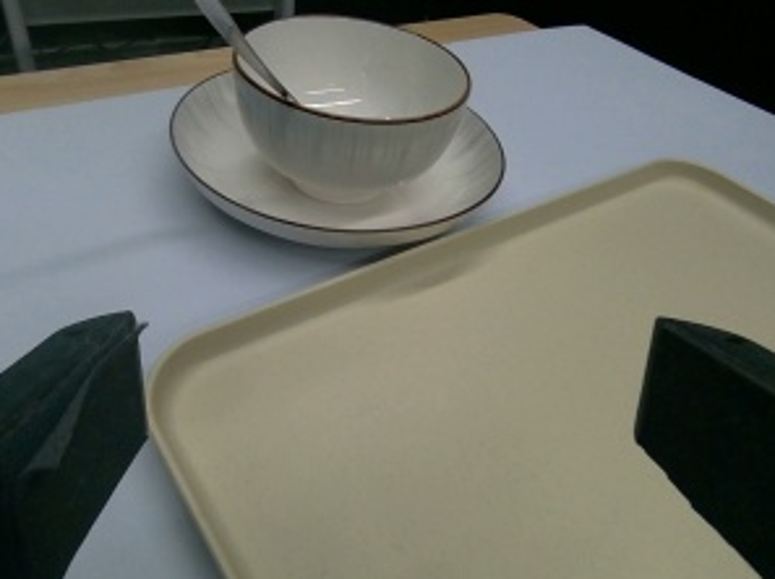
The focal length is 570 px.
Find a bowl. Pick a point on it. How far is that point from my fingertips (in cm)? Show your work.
Where the fingertips would meet: pixel (382, 350), depth: about 11.4 cm
Bowl: pixel (356, 136), depth: about 23.9 cm
Forward = object depth - fingertip depth = 23.9 - 11.4 = 12.5 cm
Right of the fingertips: about 0.0 cm
Down from the fingertips: about -8.2 cm
Straight-line distance = sqrt(forward^2 + right^2 + down^2) = sqrt(12.5^2 + 0.0^2 + (-8.2)^2) = 14.9 cm
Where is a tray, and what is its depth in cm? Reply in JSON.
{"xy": [421, 481], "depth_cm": 20.1}
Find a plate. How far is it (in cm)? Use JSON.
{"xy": [267, 189], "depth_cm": 30.9}
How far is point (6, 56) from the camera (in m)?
1.641
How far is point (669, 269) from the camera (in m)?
0.305
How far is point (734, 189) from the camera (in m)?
0.355
